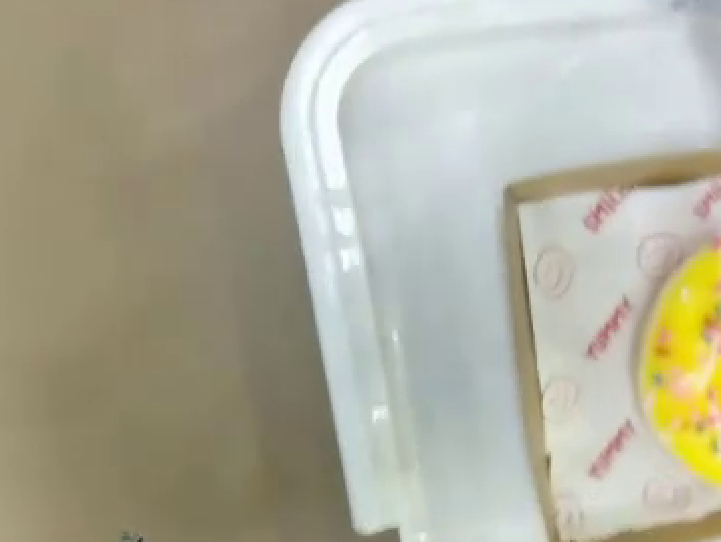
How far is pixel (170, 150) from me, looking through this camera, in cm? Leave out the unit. 26.4
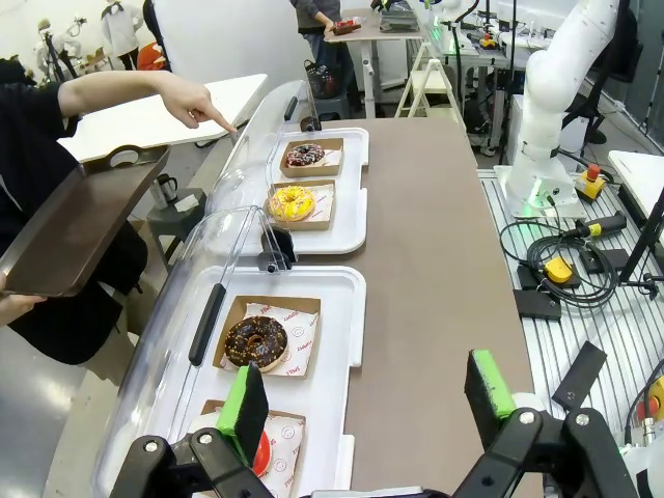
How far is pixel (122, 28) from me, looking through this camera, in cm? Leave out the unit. 308.1
